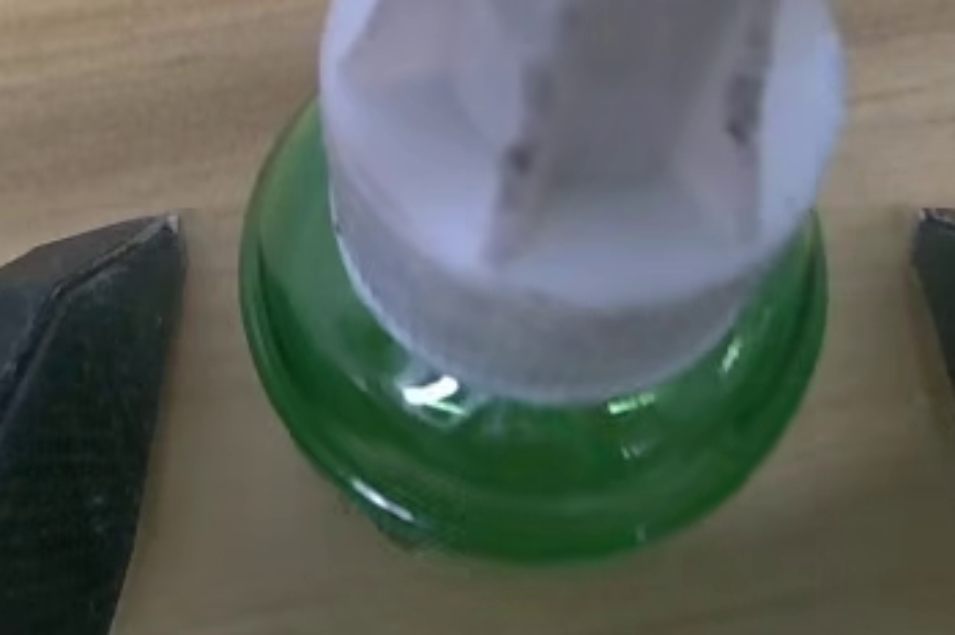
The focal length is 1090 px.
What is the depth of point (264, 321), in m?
0.081
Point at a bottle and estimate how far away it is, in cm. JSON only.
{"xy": [534, 247], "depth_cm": 5.9}
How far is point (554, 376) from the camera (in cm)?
6.4
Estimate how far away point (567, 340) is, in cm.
6.1
